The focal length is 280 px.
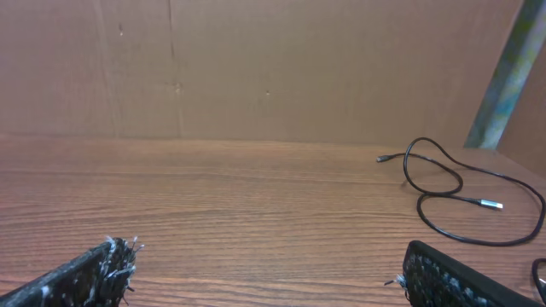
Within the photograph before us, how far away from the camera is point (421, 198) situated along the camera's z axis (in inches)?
17.68

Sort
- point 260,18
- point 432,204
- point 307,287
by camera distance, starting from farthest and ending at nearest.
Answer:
point 260,18 → point 432,204 → point 307,287

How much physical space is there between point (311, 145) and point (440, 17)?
35.8cm

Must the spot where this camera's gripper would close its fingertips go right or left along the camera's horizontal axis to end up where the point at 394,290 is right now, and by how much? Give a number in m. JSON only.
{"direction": "right", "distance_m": 0.134}

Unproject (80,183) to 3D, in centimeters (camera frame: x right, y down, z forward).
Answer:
(-31.3, 5.2, 45.3)

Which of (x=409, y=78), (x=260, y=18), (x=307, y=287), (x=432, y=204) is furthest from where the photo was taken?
(x=409, y=78)

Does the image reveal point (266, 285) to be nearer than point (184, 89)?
Yes

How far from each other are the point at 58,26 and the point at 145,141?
10.72 inches

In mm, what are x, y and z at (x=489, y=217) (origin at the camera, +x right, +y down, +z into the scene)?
(332, 100, 416)

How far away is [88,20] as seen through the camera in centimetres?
53.3

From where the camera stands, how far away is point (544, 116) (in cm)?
54.2

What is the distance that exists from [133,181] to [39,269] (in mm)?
186

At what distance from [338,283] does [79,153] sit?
1.778 ft

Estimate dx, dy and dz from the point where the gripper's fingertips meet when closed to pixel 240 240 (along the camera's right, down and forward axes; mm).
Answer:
(-39, 78, 260)

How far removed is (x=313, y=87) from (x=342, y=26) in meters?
0.130

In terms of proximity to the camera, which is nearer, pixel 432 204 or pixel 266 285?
pixel 266 285

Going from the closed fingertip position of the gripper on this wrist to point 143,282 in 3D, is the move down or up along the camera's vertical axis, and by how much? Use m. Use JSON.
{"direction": "down", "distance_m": 0.104}

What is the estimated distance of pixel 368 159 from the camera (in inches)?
22.86

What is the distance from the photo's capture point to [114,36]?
546 mm

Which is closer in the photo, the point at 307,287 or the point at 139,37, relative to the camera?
the point at 307,287

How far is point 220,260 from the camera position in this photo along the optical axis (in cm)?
32.3

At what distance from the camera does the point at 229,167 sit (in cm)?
52.3

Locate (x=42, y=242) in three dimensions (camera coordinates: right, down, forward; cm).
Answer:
(-27.9, 11.1, 33.5)

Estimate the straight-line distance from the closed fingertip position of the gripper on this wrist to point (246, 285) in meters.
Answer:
0.228

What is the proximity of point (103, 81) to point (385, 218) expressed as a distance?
0.605m

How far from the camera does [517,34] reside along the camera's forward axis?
55.7 cm

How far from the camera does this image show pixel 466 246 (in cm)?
35.8
